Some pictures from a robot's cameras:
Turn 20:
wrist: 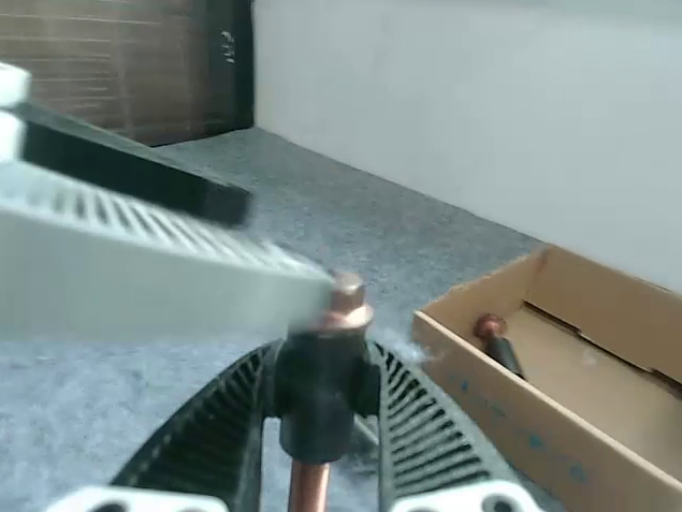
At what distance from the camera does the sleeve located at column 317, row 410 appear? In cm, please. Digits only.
10.7
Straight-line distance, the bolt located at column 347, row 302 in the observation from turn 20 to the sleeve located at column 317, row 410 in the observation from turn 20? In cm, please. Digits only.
2.6
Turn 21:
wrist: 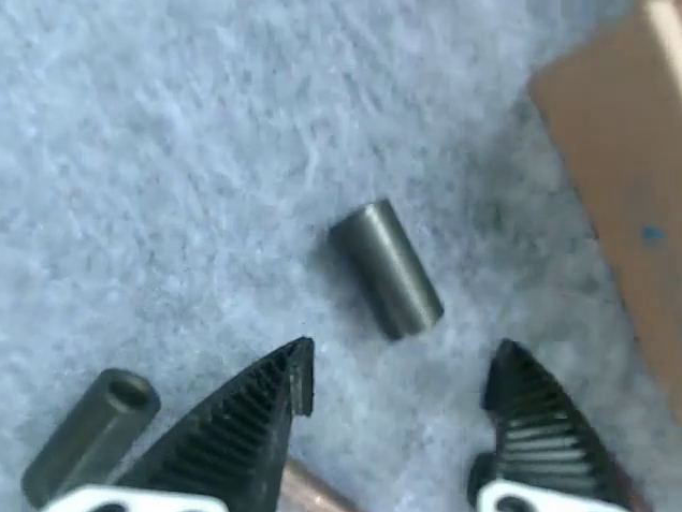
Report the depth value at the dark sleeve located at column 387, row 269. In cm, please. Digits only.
12.0
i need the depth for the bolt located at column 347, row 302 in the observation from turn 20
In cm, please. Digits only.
10.2
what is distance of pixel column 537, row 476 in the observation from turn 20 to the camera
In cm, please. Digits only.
24.2
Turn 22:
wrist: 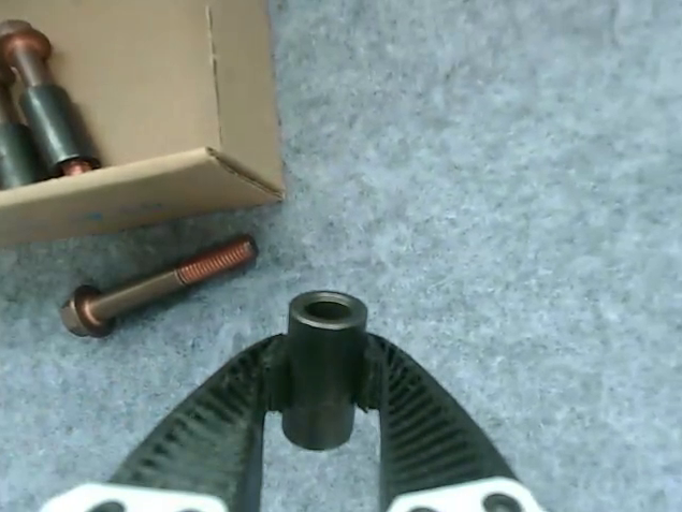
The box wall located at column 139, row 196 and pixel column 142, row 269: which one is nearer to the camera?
box wall located at column 139, row 196
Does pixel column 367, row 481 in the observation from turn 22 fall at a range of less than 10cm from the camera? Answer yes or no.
No.
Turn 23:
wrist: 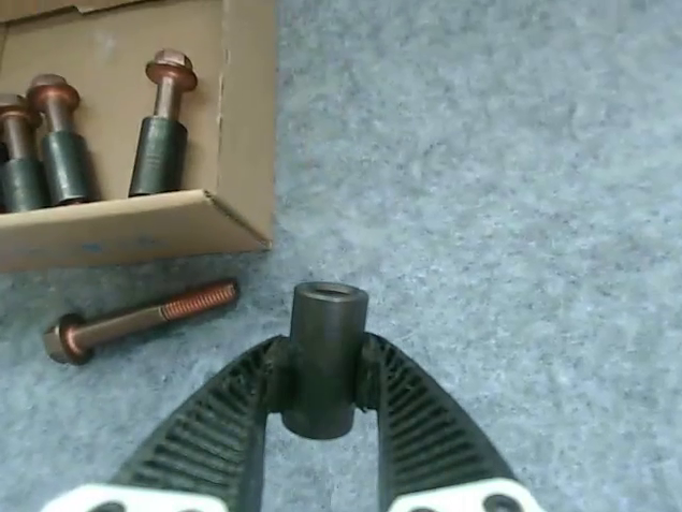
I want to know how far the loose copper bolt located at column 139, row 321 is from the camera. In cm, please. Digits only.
18.6
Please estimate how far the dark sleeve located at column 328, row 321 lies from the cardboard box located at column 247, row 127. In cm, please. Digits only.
9.2
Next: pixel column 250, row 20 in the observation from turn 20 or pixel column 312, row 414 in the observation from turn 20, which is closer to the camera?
pixel column 312, row 414 in the observation from turn 20
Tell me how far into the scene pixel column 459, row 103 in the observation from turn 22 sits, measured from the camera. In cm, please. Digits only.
16.5
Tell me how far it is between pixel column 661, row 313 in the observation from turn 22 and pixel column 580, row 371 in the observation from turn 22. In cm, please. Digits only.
2.9
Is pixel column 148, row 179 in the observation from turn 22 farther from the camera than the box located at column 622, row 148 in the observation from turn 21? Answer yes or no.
Yes.
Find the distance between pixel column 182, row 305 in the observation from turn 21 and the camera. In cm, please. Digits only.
13.3
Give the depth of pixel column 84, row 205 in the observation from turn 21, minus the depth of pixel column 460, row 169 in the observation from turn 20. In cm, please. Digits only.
-40.8
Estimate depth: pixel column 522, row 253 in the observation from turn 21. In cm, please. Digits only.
13.7
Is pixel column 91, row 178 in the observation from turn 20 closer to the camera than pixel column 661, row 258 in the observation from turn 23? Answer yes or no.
Yes.
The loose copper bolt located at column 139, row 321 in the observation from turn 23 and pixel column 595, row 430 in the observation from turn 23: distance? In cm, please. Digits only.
16.3
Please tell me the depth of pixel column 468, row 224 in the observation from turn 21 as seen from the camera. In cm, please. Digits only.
13.5
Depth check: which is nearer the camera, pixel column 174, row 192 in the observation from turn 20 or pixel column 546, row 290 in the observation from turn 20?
pixel column 174, row 192 in the observation from turn 20
